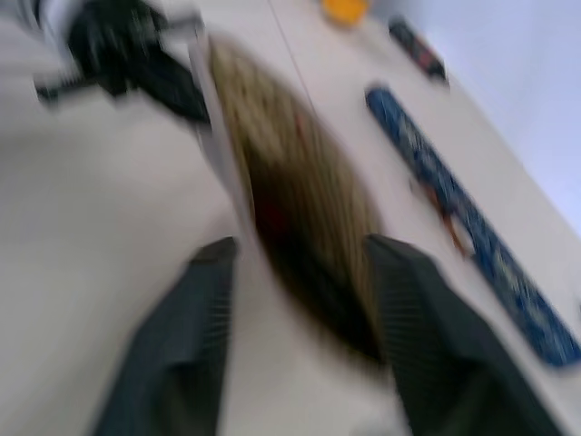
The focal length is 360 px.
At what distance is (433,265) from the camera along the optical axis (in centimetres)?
7.6

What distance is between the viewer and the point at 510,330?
353 millimetres

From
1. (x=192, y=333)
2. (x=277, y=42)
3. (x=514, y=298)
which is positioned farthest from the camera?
(x=277, y=42)

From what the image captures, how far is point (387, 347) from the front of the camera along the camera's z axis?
0.267ft

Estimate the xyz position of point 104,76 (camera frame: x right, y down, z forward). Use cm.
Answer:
(-10.8, -8.4, 21.1)

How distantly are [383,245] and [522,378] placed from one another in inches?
1.59

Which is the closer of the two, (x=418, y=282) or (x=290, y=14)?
(x=418, y=282)

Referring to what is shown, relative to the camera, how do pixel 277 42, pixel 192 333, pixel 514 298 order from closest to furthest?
pixel 192 333 < pixel 514 298 < pixel 277 42

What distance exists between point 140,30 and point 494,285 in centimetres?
38.6

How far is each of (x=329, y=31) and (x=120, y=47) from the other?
0.462 metres

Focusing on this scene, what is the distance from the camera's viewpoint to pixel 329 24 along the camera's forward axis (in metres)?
0.599

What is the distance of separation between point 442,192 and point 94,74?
354 millimetres

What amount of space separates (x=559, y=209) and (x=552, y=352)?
307 millimetres

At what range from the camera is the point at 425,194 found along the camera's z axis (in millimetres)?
423

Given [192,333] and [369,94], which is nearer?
[192,333]

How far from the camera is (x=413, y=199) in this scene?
1.351 feet

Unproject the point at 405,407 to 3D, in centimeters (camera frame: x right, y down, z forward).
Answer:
(2.5, 4.0, 7.4)

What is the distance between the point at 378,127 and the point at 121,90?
33.7cm

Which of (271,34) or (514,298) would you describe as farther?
(271,34)

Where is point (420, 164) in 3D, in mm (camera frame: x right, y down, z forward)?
(161, -63, 426)

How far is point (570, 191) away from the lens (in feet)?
1.760

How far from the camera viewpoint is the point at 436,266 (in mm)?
75

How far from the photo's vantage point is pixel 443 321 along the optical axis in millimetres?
63
